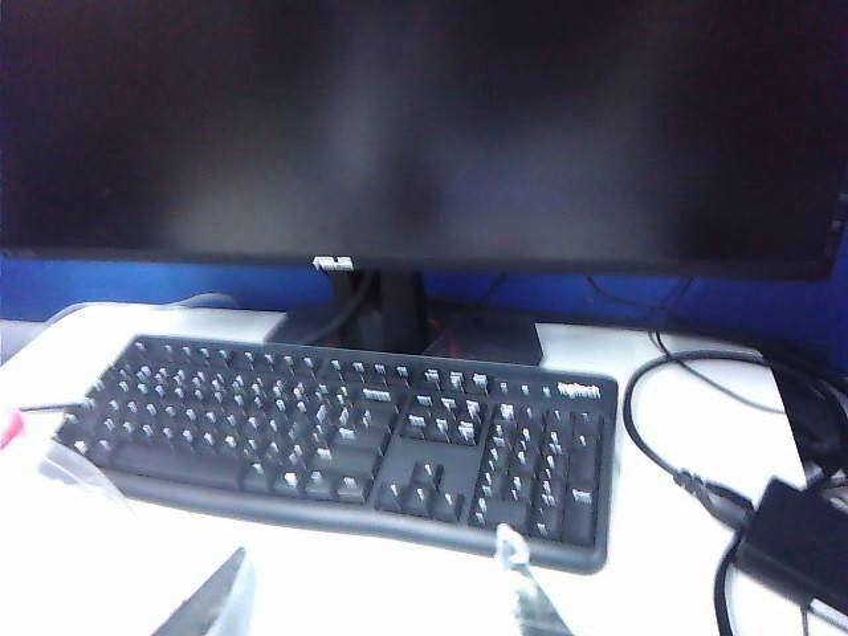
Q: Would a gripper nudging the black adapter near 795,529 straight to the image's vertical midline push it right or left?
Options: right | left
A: left
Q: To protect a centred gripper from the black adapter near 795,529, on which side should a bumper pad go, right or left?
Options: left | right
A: right
